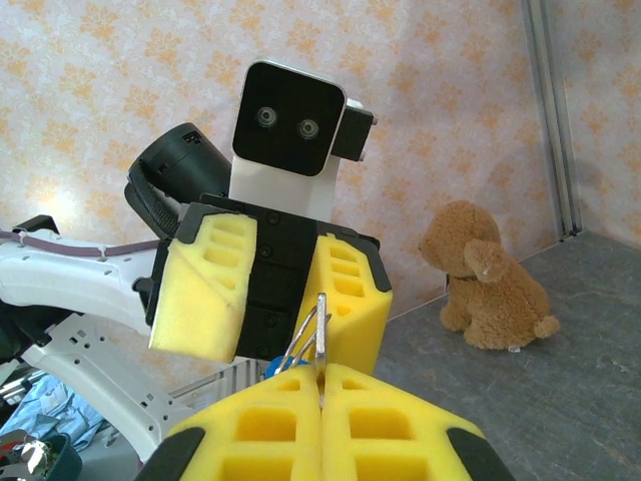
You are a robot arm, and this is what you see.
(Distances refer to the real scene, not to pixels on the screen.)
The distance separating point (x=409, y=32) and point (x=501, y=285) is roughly 44.8cm.
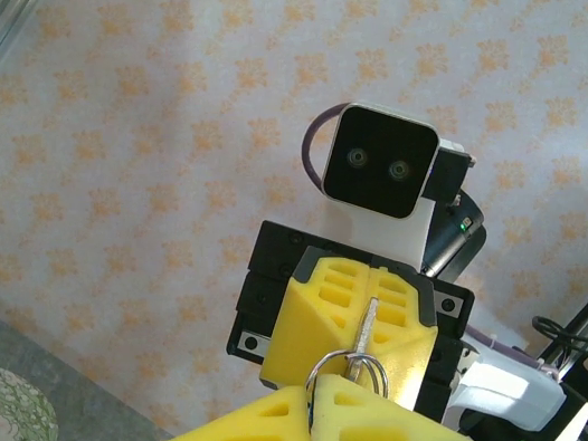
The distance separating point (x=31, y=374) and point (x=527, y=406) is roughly 62.1cm.
